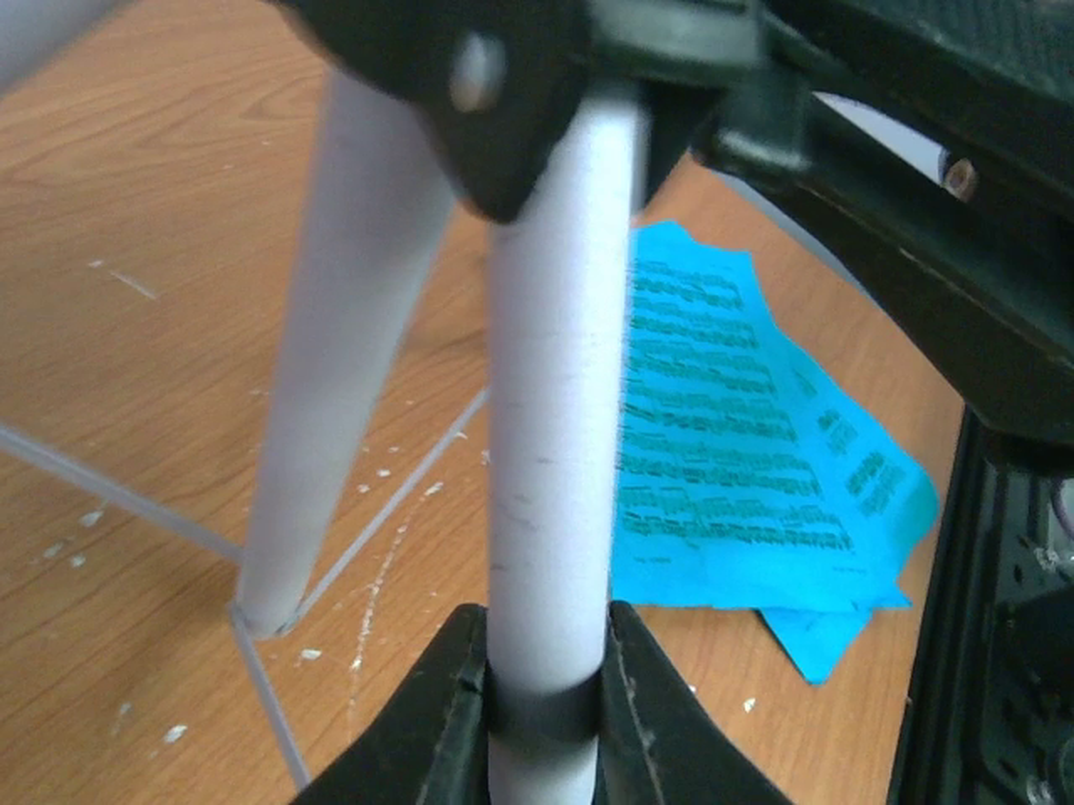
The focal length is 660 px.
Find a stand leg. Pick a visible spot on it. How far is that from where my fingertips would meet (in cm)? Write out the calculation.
Where the fingertips would meet: at (540, 644), depth ≈ 9.5 cm
Stand leg: at (557, 272), depth ≈ 5.9 cm
Ahead = object depth − fingertip depth = 5.9 − 9.5 = -3.6 cm
Right of the fingertips ≈ 0.1 cm
Down from the fingertips ≈ -4.7 cm
Straight-line distance = √(ahead² + right² + down²) = √((-3.6)² + 0.1² + (-4.7)²) = 5.9 cm
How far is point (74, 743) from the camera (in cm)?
20.3
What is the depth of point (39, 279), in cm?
28.7
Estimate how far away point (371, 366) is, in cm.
12.2
